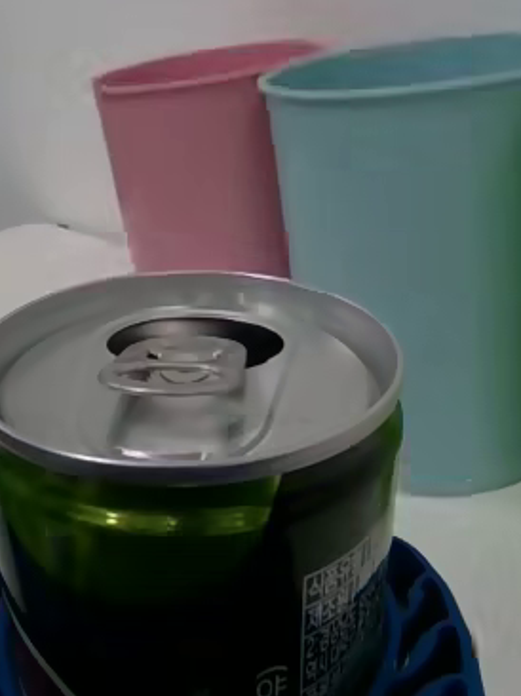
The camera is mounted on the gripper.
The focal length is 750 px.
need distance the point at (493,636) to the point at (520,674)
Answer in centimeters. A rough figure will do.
around 2 cm
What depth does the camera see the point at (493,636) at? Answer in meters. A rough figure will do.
around 0.34 m
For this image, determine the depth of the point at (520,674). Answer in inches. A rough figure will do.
around 13 in
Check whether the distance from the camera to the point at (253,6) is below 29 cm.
no
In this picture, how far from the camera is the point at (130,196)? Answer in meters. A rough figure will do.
around 0.49 m
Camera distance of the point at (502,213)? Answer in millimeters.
around 347 mm
